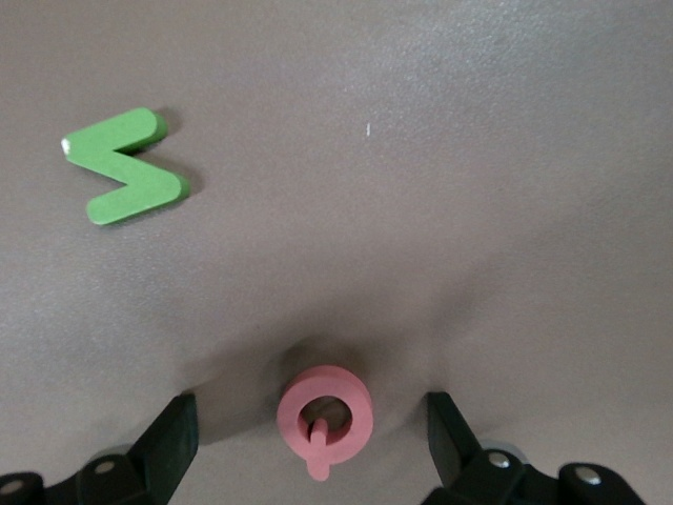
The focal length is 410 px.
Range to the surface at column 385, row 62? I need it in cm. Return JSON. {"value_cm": 12.6}
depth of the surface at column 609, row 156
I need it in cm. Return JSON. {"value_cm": 12.8}
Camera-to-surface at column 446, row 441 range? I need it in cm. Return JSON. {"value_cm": 12.4}
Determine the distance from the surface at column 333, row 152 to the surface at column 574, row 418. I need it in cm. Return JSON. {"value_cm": 12.4}
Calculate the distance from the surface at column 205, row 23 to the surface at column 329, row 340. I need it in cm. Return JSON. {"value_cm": 10.9}
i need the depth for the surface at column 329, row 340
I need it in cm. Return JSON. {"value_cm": 14.0}
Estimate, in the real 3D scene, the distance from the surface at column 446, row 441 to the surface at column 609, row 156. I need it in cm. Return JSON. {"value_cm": 10.3}
